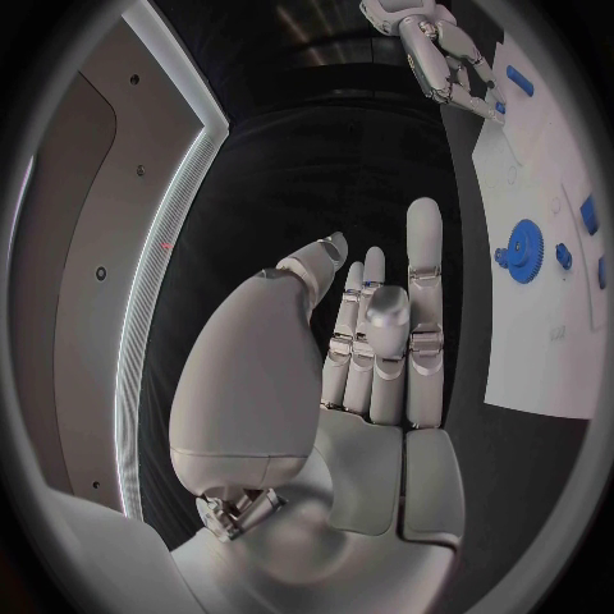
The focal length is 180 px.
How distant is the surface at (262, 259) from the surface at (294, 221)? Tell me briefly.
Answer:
Roughly 0.168 m in a straight line.
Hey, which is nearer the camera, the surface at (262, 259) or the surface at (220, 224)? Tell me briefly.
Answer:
the surface at (262, 259)
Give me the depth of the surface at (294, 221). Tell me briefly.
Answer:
Looks like 0.629 m.
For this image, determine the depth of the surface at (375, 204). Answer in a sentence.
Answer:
It's 0.514 m away.
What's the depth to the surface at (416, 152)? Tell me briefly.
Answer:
About 0.484 m.
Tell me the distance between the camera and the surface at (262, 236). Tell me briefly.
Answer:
Roughly 0.678 m from the viewpoint.
